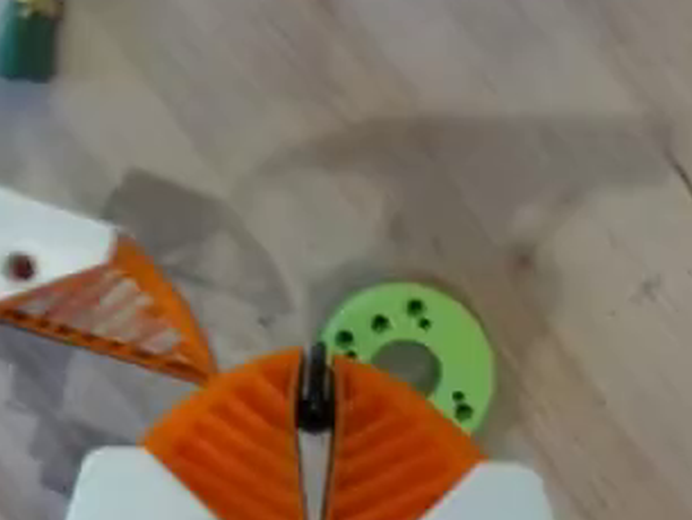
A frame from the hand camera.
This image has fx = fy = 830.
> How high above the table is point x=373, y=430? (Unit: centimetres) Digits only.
29.9
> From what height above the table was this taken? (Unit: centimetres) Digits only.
41.4
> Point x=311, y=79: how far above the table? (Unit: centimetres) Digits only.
0.0
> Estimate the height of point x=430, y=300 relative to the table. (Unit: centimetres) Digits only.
2.1
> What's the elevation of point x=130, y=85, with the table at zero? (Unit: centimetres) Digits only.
0.0
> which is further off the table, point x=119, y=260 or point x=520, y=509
point x=520, y=509
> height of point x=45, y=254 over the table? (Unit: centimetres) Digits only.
17.3
